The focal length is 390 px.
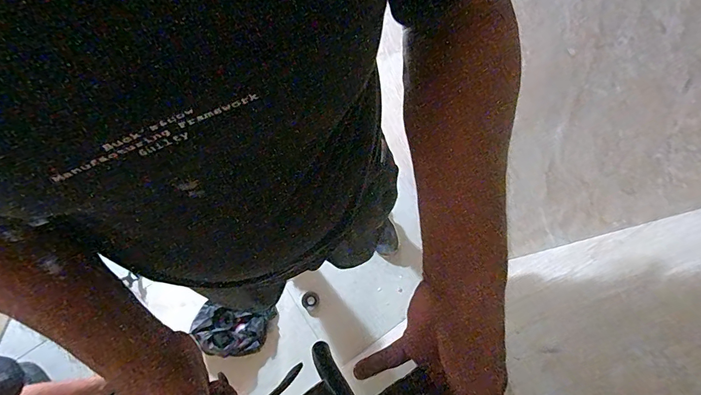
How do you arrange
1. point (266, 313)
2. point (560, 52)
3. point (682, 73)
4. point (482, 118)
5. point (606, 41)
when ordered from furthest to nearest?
1. point (266, 313)
2. point (560, 52)
3. point (606, 41)
4. point (682, 73)
5. point (482, 118)

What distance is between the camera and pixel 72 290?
33.6 centimetres

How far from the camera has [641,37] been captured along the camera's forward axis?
0.41m

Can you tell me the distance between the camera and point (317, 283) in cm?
134.3

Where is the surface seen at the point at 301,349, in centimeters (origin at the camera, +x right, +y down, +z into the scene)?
(-16.3, 50.5, 128.4)

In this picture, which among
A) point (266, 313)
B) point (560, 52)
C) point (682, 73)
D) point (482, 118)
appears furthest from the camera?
point (266, 313)

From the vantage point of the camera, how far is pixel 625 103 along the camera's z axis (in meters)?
0.47

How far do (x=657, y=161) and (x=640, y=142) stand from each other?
30 millimetres

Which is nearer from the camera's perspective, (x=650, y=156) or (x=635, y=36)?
(x=635, y=36)

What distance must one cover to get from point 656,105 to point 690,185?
0.358ft

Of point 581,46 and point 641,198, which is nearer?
point 581,46

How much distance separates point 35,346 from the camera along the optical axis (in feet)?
3.82

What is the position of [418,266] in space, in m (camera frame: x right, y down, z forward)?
(0.233, 0.234, 1.316)

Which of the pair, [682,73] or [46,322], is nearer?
[46,322]

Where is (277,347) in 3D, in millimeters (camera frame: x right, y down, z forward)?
(-243, 498, 1285)

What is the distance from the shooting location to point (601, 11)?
434mm

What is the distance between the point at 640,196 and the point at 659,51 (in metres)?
0.22

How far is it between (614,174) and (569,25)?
225 millimetres

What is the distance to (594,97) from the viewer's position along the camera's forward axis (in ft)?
1.67

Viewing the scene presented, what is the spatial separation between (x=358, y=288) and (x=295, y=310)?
22.6 centimetres

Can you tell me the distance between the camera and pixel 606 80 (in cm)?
47.6

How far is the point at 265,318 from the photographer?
1.28 meters

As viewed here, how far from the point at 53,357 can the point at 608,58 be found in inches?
60.89
